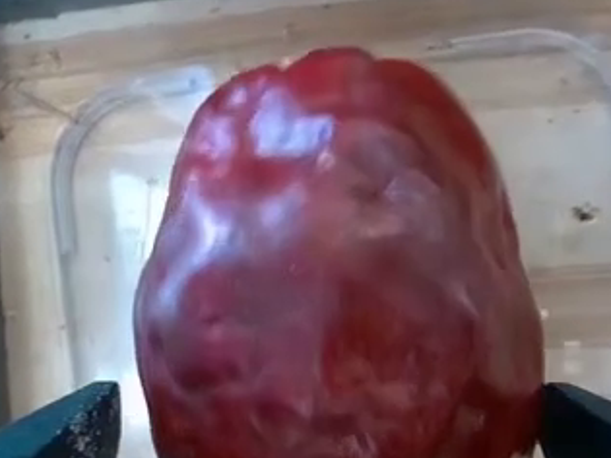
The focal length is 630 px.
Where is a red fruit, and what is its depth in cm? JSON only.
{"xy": [340, 348], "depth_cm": 8.3}
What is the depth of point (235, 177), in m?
0.09
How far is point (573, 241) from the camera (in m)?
0.15
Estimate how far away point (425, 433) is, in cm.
8.5
